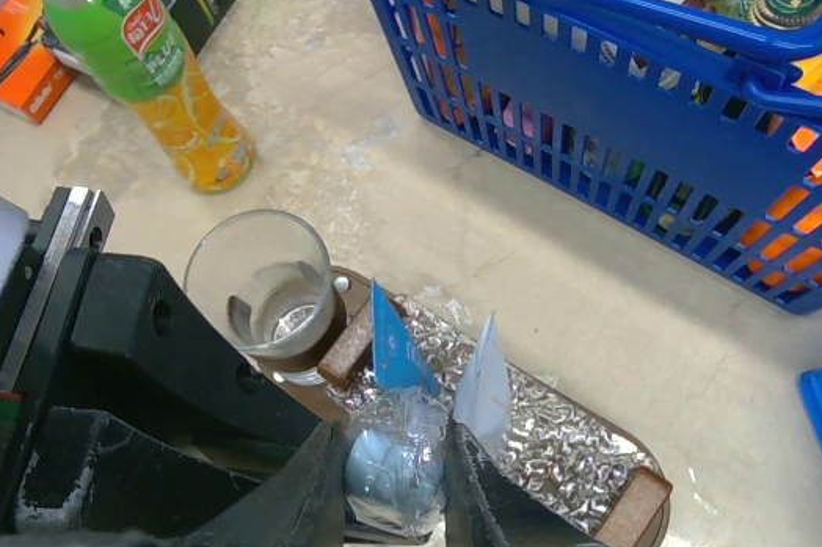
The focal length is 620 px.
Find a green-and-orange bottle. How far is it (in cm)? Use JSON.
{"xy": [109, 19], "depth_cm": 34.3}
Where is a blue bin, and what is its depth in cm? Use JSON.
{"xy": [579, 79], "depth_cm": 32.6}
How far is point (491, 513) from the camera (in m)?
0.089
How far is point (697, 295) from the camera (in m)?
0.428
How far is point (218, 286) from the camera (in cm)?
36.0
